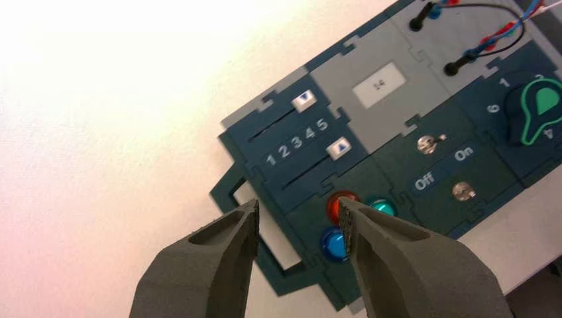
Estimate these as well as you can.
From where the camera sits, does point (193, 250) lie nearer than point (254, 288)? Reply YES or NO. YES
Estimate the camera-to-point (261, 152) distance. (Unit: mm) 276 millimeters
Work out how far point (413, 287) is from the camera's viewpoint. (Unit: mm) 74 millimeters
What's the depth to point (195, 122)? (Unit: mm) 372 millimeters
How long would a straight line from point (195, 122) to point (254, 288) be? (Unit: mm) 222 millimeters
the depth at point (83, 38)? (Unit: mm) 387 millimeters
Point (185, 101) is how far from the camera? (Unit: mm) 375 millimeters
